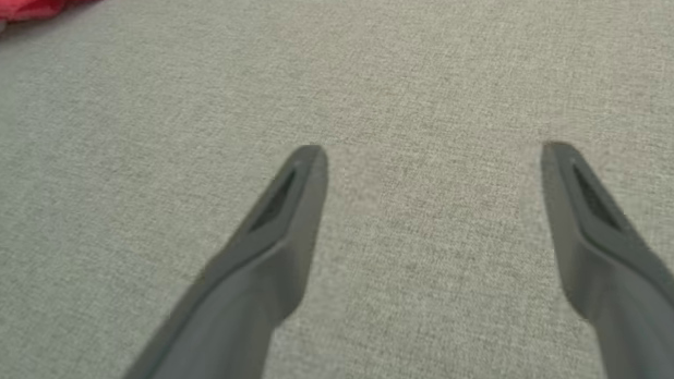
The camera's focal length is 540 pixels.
Query: Which one is closer to the lens, the point at (x=179, y=268) or the point at (x=340, y=92), in this image?
Result: The point at (x=179, y=268).
Query: Which one is closer to the lens, the point at (x=649, y=298) or the point at (x=121, y=263), in this image?
Result: The point at (x=649, y=298).
Query: Which one is closer to the lens, the point at (x=581, y=369) or the point at (x=620, y=261), in this image?
Result: The point at (x=620, y=261).
Query: What's the camera's distance to the point at (x=189, y=107)?
Result: 0.293 metres.
Query: Taking depth into account, what's the distance between the point at (x=620, y=261) and the point at (x=340, y=92)?
Result: 0.211 metres.
